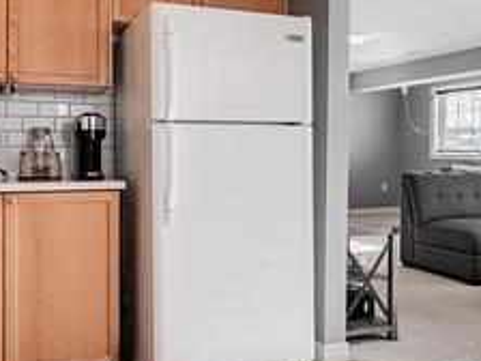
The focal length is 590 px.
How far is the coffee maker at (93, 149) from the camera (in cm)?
302.3
